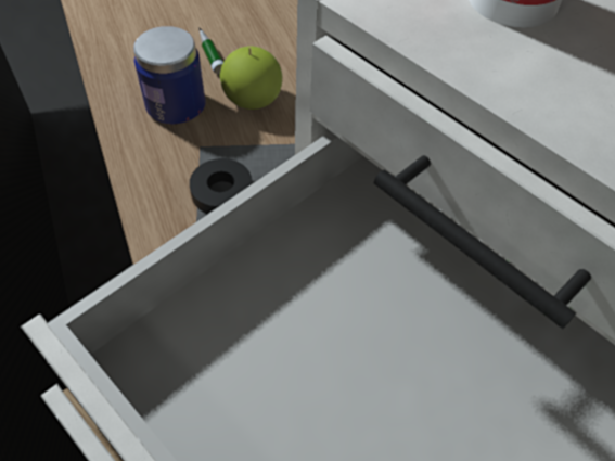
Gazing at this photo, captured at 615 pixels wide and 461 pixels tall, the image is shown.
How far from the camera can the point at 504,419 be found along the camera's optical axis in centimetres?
39.6

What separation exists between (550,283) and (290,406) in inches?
6.89

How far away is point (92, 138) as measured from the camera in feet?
6.71

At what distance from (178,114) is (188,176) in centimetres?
8.7

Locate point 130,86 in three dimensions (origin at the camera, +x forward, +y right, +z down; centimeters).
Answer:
(83.5, -23.5, -19.2)

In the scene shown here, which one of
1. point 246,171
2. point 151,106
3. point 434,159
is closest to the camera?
point 434,159

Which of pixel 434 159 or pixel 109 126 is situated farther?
pixel 109 126

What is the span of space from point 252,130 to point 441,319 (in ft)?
1.43

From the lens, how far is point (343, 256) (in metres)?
0.47

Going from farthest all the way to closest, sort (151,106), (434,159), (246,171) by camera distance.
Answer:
(151,106)
(246,171)
(434,159)

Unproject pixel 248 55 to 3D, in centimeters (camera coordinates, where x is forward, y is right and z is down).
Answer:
(76.6, -7.1, -21.3)

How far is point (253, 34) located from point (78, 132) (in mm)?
1333

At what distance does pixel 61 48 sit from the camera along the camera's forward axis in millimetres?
2307

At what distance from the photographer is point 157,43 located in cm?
73.7

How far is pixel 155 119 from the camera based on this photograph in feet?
2.59

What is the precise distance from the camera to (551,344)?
428mm

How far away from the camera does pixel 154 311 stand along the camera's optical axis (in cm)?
43.4

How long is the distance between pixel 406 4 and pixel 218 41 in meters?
0.56

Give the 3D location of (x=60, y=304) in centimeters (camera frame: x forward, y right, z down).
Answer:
(155.4, -61.6, 18.4)

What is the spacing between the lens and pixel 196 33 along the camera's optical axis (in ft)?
2.97

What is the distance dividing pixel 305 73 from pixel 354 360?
20.1cm

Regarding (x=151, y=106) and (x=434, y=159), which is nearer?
(x=434, y=159)
